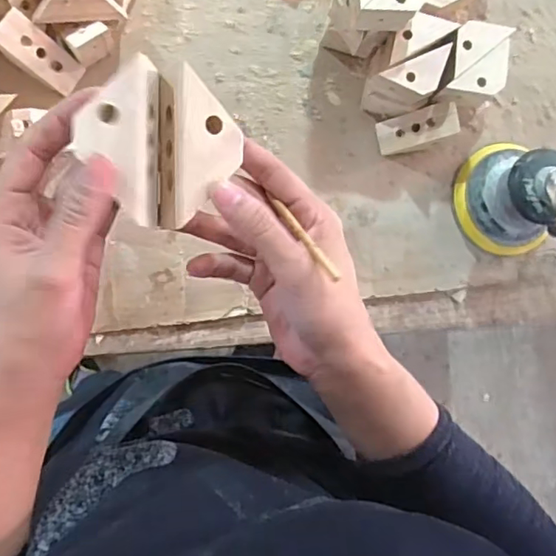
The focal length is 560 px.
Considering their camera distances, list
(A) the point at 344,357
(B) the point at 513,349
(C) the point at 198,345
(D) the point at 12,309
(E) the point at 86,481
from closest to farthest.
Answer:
(D) the point at 12,309, (A) the point at 344,357, (E) the point at 86,481, (C) the point at 198,345, (B) the point at 513,349

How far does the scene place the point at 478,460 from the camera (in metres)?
0.350

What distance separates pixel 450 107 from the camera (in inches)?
21.35

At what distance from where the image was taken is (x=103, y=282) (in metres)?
0.557

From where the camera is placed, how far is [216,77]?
1.888 feet

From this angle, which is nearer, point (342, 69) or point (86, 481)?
point (86, 481)

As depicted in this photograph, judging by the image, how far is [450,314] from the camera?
598mm

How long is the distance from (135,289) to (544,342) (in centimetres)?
130.9

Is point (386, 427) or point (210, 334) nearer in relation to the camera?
point (386, 427)

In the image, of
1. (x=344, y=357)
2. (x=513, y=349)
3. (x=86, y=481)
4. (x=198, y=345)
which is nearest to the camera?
(x=344, y=357)

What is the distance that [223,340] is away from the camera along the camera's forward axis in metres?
0.567

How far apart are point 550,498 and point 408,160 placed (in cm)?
130.3

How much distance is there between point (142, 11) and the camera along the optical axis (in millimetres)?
562

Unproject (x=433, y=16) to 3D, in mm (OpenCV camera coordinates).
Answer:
(147, -247, 523)

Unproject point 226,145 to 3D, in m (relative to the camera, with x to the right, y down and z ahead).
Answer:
(-0.027, -0.069, 0.288)

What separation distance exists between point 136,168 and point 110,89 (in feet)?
0.133

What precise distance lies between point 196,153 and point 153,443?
18.2cm

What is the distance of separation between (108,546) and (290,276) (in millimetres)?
154

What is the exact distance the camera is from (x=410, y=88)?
521mm

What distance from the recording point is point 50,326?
27.5 cm

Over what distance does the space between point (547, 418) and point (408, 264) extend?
1197 millimetres

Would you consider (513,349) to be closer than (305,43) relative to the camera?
No

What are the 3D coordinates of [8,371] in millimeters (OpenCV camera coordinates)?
(-133, 46, 275)
